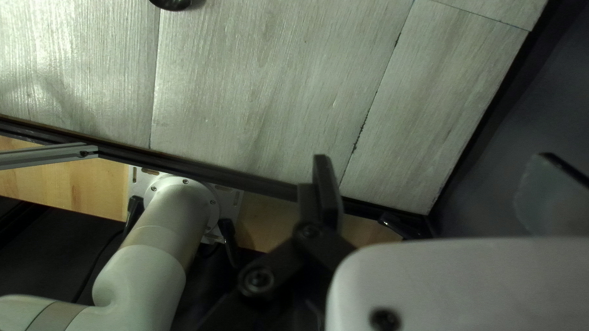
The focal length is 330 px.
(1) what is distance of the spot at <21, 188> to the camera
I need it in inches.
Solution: 22.0
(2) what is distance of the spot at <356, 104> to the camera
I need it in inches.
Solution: 18.7
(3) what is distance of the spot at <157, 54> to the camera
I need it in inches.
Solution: 17.6
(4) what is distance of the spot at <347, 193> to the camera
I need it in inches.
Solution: 21.5
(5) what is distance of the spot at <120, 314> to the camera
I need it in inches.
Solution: 12.5
